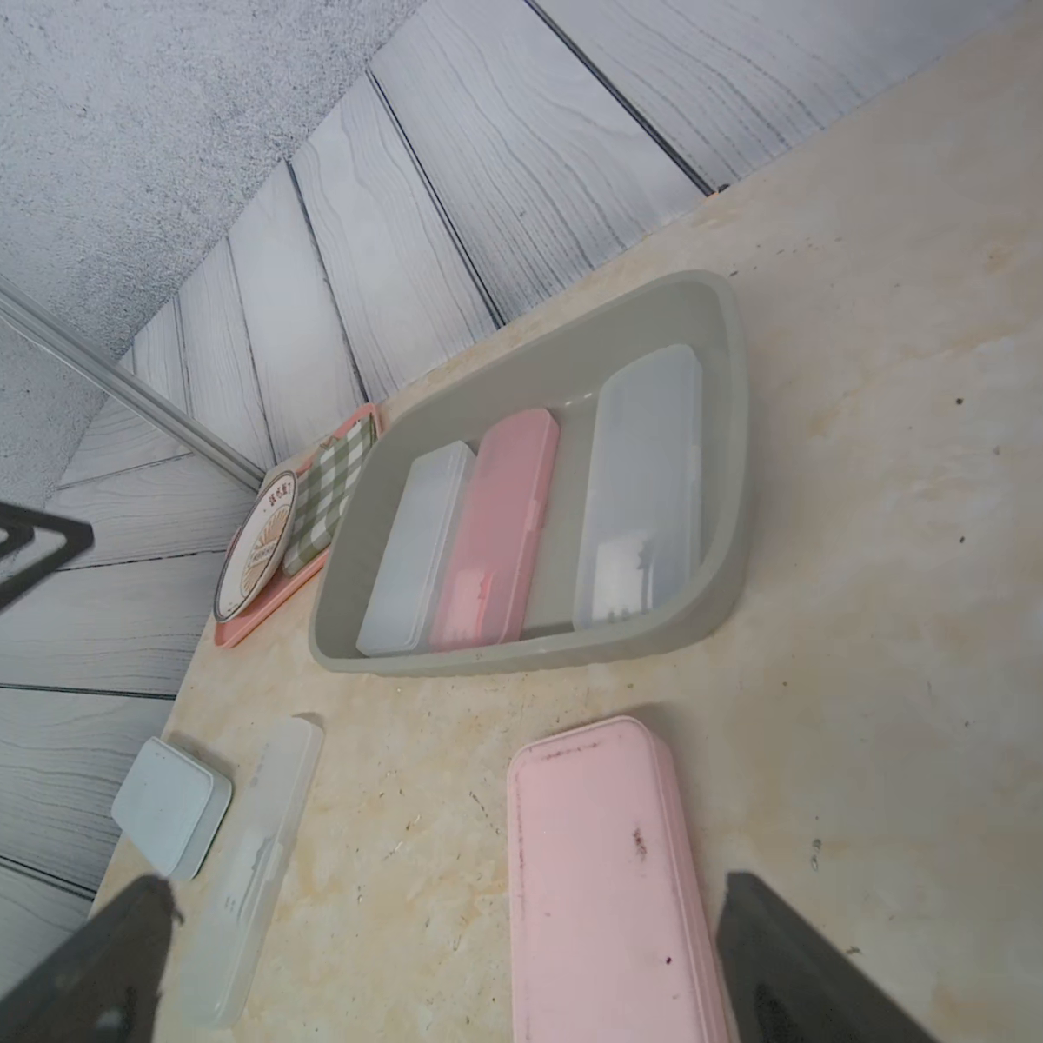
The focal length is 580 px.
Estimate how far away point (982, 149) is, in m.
0.340
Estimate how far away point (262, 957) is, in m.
0.420
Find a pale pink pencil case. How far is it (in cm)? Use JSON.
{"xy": [611, 946], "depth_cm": 25.1}
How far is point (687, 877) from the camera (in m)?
0.256
